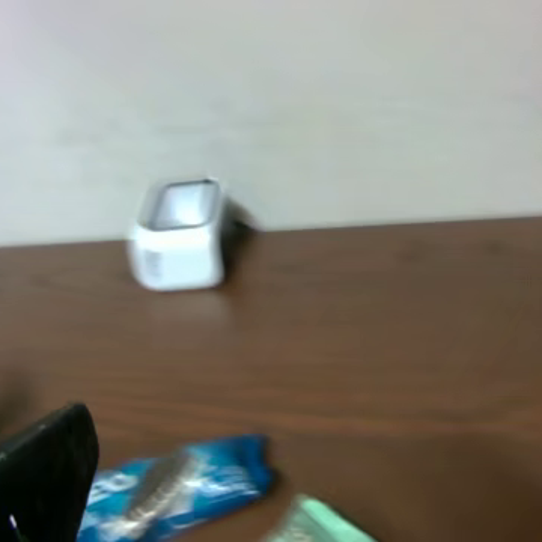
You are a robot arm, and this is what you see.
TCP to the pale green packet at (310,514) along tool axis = 11.3cm
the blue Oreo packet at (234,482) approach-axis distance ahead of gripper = 12.6cm
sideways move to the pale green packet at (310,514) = left by 1.3cm
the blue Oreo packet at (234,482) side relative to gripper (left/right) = left
